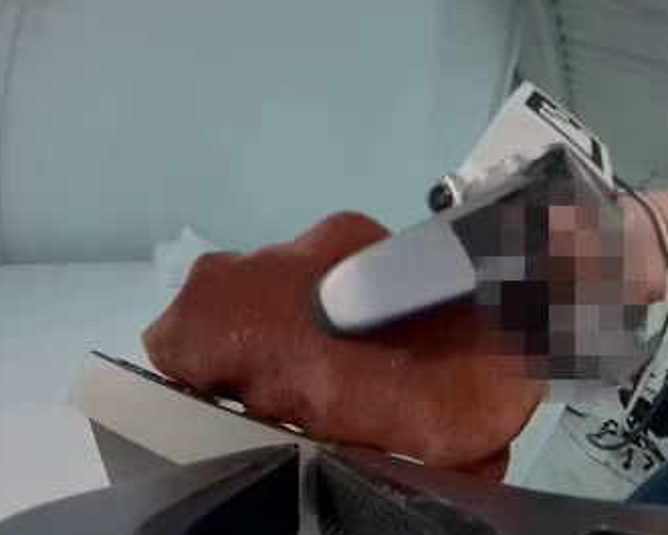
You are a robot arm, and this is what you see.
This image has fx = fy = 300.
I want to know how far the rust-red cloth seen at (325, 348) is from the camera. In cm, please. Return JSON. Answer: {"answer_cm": 9.4}
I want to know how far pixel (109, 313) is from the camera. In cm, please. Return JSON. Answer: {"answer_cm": 31.9}
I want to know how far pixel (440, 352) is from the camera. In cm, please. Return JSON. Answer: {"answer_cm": 9.8}
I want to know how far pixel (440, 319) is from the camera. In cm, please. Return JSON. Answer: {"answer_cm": 10.2}
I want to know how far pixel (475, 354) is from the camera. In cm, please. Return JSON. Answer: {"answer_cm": 10.0}
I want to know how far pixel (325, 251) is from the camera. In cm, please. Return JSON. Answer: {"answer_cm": 11.1}
